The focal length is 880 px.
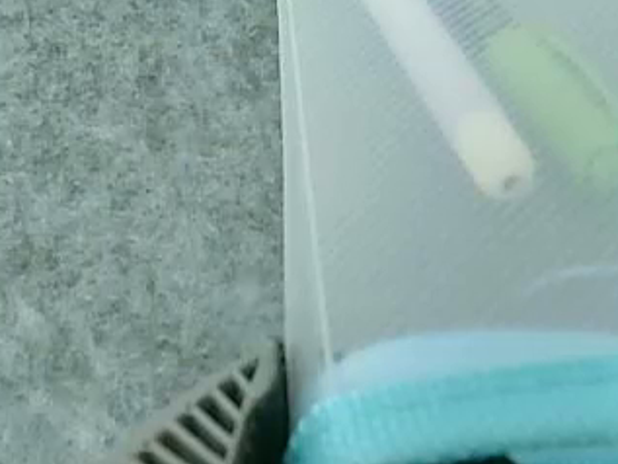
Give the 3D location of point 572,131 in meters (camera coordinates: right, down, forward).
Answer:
(0.059, -0.022, 0.192)

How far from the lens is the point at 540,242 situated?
18.1 cm

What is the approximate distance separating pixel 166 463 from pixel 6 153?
0.138 metres

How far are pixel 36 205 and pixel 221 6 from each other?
6.8 cm

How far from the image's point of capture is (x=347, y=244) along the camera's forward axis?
0.184 m

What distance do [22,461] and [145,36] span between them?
10.6 cm

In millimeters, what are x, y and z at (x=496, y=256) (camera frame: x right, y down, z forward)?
(39, 5, 180)

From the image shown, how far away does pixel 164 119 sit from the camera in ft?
0.709

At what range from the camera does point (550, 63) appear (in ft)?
0.662

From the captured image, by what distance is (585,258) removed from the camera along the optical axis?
0.178m

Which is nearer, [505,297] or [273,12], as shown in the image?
[505,297]

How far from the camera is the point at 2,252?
208mm

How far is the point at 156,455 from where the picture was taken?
102 millimetres

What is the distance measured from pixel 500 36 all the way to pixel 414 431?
0.434 ft

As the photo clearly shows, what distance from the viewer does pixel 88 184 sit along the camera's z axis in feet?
0.696

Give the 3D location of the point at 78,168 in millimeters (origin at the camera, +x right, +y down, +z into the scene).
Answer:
(-54, -15, 214)

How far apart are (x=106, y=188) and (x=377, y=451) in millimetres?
129

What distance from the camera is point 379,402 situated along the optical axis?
0.101 m

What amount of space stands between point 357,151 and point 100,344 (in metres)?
0.070
